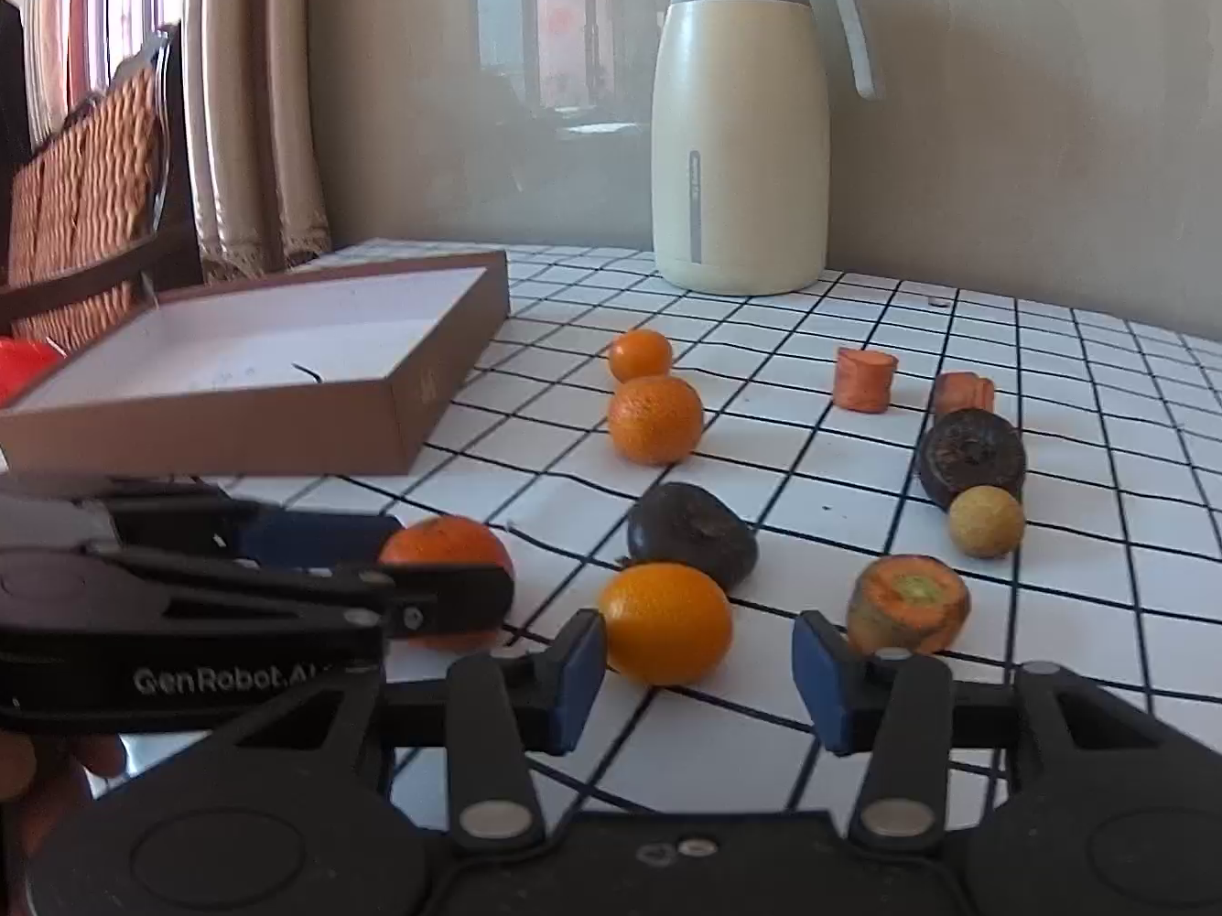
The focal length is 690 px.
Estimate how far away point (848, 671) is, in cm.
9.6
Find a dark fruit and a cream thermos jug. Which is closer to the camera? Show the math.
Dark fruit: at (682, 525), depth ~ 21.0 cm
Cream thermos jug: at (739, 128), depth ~ 42.1 cm
Depths: 21.0 < 42.1
Closer to the camera: dark fruit
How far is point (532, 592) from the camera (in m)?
0.220
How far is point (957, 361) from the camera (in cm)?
38.5
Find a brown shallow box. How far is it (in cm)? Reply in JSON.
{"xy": [377, 343], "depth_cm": 41.9}
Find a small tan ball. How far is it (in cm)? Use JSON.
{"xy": [988, 521], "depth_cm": 21.6}
